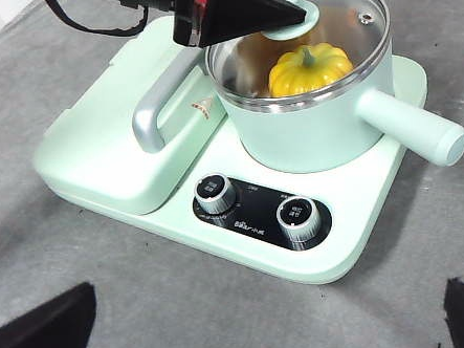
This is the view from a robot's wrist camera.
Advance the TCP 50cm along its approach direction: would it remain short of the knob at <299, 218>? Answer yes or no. No
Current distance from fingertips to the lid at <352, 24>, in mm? About 328mm straight-line.
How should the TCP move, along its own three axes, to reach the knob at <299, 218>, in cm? It's 2.3cm to the right, 8.9cm down and 23.4cm forward in the gripper's frame.
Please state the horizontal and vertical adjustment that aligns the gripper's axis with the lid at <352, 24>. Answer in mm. The in-plane displacement from the gripper axis to the lid at <352, 24> amounts to 70mm to the right and 52mm up.
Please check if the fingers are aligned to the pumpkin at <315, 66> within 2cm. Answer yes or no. No
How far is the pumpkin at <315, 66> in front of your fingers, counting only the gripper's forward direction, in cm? The pumpkin at <315, 66>: 33.2cm.
